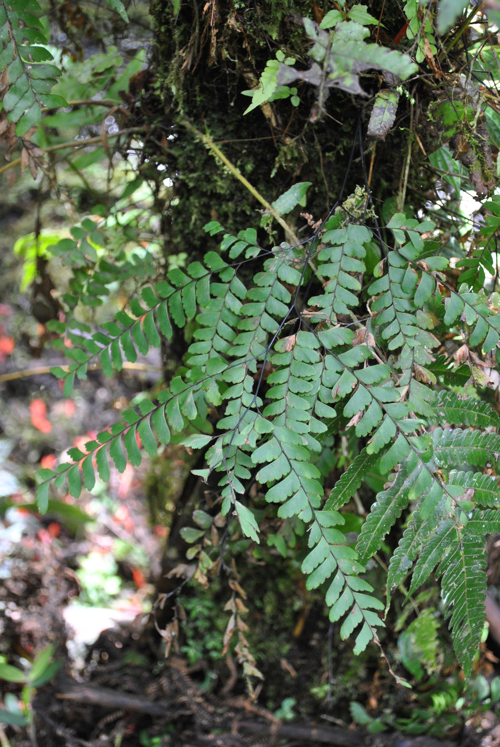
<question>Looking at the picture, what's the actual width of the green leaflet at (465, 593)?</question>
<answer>0.024 m</answer>
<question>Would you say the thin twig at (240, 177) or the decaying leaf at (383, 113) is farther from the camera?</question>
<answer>The thin twig</answer>
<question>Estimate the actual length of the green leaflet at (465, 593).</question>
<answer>0.082 m</answer>
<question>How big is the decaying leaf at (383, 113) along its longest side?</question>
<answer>0.033 m</answer>
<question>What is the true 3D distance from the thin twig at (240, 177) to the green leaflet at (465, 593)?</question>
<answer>0.309 m</answer>
